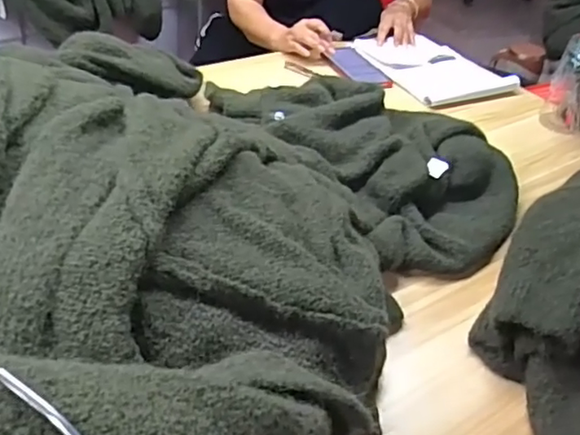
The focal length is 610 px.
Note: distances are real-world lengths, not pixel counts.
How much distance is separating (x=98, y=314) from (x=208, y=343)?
0.073 metres

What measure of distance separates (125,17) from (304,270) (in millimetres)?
1141

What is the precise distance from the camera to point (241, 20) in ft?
4.253

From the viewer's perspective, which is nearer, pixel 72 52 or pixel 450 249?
pixel 450 249

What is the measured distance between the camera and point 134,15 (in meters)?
1.419

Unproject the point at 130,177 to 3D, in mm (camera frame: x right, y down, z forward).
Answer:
(-113, -29, 440)

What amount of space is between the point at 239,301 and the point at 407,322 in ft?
0.925

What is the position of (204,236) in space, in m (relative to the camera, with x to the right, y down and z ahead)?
(-0.063, 0.014, 0.455)

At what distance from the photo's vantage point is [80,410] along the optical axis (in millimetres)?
312

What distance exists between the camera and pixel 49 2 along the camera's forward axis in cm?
130.6

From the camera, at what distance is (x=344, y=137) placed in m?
0.800

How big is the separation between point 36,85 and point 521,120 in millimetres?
768

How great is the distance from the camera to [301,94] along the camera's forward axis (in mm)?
838

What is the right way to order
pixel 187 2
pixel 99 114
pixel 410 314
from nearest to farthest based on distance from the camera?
pixel 99 114 → pixel 410 314 → pixel 187 2

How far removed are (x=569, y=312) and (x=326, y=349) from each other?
0.876ft

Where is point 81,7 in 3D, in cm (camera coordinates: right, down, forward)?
(-44.8, -45.1, 133.6)

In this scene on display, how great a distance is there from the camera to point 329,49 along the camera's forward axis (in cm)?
114.8

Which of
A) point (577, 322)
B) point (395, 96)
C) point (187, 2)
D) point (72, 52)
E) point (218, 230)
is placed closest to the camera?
point (218, 230)

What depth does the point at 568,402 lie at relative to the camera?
564 mm

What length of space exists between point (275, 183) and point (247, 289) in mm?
135

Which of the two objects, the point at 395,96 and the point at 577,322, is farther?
the point at 395,96

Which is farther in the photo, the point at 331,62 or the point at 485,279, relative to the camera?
the point at 331,62

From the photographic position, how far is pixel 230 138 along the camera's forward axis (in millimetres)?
525
